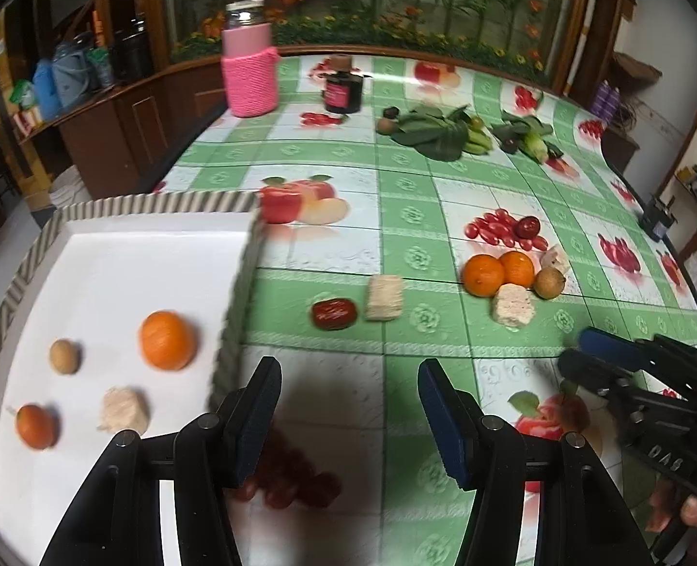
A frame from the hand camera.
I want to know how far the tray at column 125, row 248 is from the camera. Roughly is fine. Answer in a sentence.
Looking through the camera, the tray at column 125, row 248 is about 20 cm away.
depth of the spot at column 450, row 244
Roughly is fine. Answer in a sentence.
The image puts the spot at column 450, row 244 at a depth of 24 cm.
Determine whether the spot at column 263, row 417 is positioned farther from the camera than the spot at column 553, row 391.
Nope
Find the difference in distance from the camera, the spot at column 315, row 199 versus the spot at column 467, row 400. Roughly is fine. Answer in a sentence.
Seen from the camera, the spot at column 315, row 199 lies further off than the spot at column 467, row 400 by about 17 cm.
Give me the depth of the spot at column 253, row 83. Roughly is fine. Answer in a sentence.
Relative to the camera, the spot at column 253, row 83 sits at a depth of 34 cm.
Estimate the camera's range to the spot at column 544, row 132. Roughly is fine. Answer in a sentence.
Along the camera's viewing axis, the spot at column 544, row 132 is 37 cm out.
